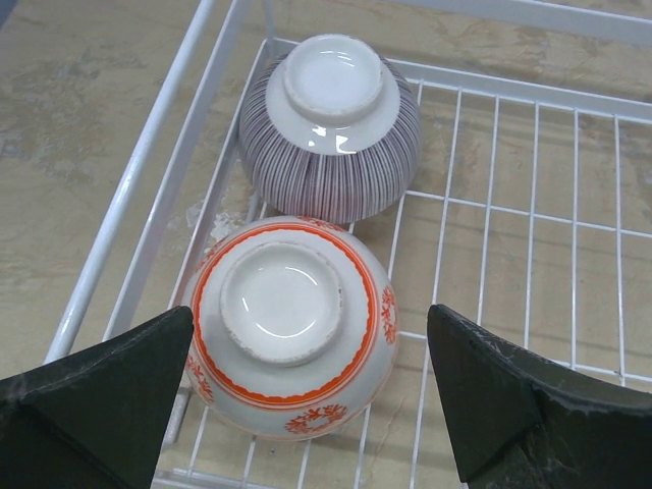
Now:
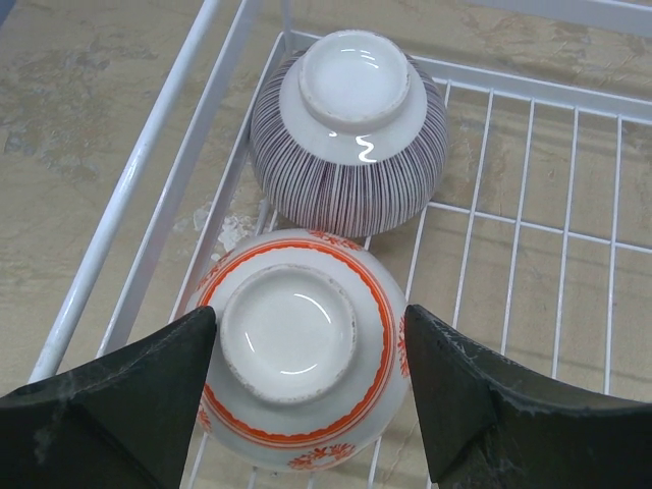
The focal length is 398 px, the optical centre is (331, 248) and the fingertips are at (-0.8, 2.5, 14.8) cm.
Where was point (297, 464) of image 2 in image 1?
[294, 426]
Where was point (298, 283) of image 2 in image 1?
[289, 258]
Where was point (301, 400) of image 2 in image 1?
[295, 360]
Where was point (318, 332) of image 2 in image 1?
[308, 300]
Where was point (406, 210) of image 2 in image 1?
[386, 197]
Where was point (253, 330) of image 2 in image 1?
[250, 299]
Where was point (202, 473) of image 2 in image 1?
[202, 454]
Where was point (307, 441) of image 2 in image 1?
[302, 402]
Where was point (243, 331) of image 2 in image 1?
[241, 301]
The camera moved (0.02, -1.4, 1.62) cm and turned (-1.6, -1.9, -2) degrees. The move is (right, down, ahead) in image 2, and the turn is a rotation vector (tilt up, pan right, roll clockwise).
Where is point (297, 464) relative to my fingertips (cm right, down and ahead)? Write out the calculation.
Match in image 1: (294, 426)
Lens distortion: small
With the camera's turn undone = (294, 426) rotated by (1.6, 1.9, 2) degrees = (302, 411)
Disparity in y = 411 - 464 = -53 px
Pixels from centre = 411 - 248 = 163 px
Depth = (focal length * move down - pixels from centre * move ahead) / disparity = (398 * (-1.4) - 163 * 1.62) / (-53) = (-557.2 - 264.06) / (-53) = -821.26 / (-53) = 15.5 cm
Right of the camera = (x - centre x) * depth / focal length = (297 - 331) * 15.5 / 398 = -1.3 cm
Down from the camera = (y - centre y) * depth / focal length = (464 - 248) * 15.5 / 398 = 8.4 cm
From the fingertips = (right, down, depth) - fingertips = (-1.3, 8.4, 15.5) - (-0.8, 2.5, 14.8) = (-0.5, 5.9, 0.7) cm
Between the fingers? no
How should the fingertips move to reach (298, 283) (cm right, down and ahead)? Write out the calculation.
Match in image 1: (289, 258)
Lens distortion: small
With the camera's turn undone = (289, 258) rotated by (1.6, 1.9, 2) degrees = (302, 246)
Disparity in y = 246 - 283 = -37 px
Pixels from centre = 246 - 248 = -2 px
Depth = (focal length * move down - pixels from centre * move ahead) / disparity = (398 * (-1.4) - (-2) * 1.62) / (-37) = (-557.2 - (-3.24)) / (-37) = -553.96 / (-37) = 15.0 cm
Right of the camera = (x - centre x) * depth / focal length = (298 - 331) * 15.0 / 398 = -1.2 cm
Down from the camera = (y - centre y) * depth / focal length = (283 - 248) * 15.0 / 398 = 1.3 cm
From the fingertips = (right, down, depth) - fingertips = (-1.2, 1.3, 15.0) - (-0.8, 2.5, 14.8) = (-0.4, -1.2, 0.2) cm
Between the fingers? maybe
